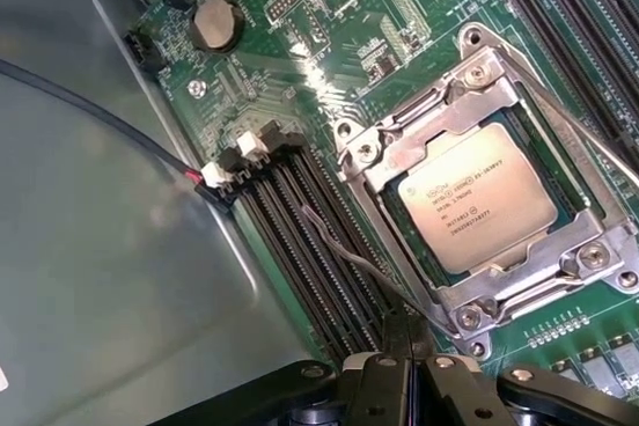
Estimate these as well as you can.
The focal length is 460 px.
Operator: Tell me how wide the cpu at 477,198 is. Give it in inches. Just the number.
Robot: 1.7
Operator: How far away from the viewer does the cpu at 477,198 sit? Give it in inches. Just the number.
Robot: 6.0
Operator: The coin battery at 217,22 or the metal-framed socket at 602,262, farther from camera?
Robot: coin battery
